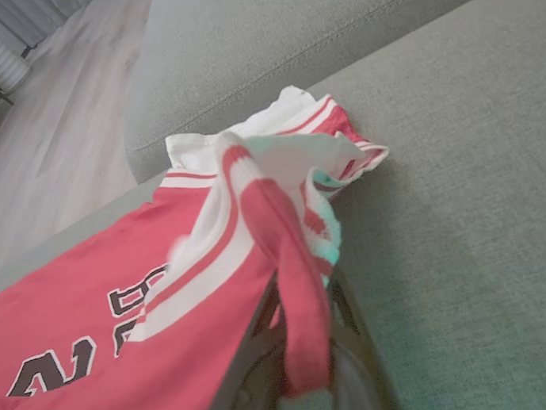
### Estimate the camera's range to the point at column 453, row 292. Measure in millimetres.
156

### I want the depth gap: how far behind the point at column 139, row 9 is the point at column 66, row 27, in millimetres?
930

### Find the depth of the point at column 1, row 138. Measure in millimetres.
2408

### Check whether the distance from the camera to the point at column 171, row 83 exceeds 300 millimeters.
Yes.

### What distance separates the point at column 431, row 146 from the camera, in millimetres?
209

